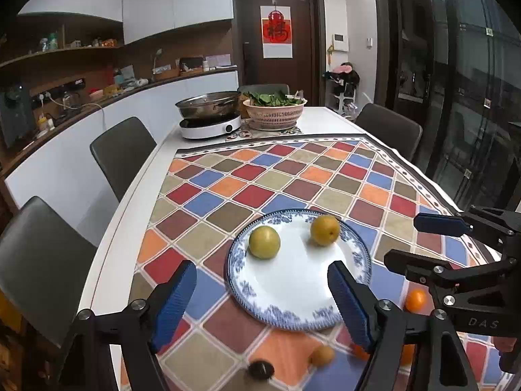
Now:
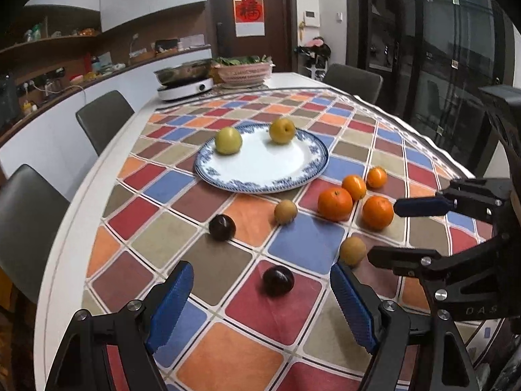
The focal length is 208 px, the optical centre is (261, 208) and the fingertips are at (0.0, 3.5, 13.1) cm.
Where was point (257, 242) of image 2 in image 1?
[293, 381]
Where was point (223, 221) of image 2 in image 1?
[262, 368]
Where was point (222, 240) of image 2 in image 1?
[259, 379]
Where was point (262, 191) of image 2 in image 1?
[302, 329]
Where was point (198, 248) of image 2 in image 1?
[236, 384]
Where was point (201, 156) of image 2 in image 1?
[233, 260]
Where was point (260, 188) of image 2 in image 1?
[300, 324]
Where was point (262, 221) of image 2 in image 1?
[299, 360]
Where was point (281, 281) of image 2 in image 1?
out of view
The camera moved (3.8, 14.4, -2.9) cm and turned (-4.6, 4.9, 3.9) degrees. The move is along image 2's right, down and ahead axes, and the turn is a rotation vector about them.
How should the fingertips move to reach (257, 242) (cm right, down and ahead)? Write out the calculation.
Same point in image 1: (293, 381)
Lens distortion: too large to triangulate
Estimated depth ≈ 22.1 cm
Right of the camera = (x − centre x) × depth ÷ focal length = (257 − 261) × 22.1 ÷ 208 = -0.4 cm
Down from the camera = (y − centre y) × depth ÷ focal length = (242 − 208) × 22.1 ÷ 208 = 3.6 cm
From the fingertips = (right, down, depth) − fingertips = (-0.4, 3.6, 22.1) − (0.0, 3.5, 13.1) = (-0.4, 0.1, 9.0) cm
Between the fingers? no
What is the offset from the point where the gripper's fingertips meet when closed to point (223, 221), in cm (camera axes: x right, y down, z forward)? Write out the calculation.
Same point in image 1: (262, 368)
Lens distortion: too large to triangulate
Estimated depth ≈ 21.4 cm
Right of the camera = (x − centre x) × depth ÷ focal length = (223 − 261) × 21.4 ÷ 208 = -3.9 cm
Down from the camera = (y − centre y) × depth ÷ focal length = (221 − 208) × 21.4 ÷ 208 = 1.3 cm
From the fingertips = (right, down, depth) − fingertips = (-3.9, 1.3, 21.4) − (0.0, 3.5, 13.1) = (-3.9, -2.2, 8.3) cm
Between the fingers? no
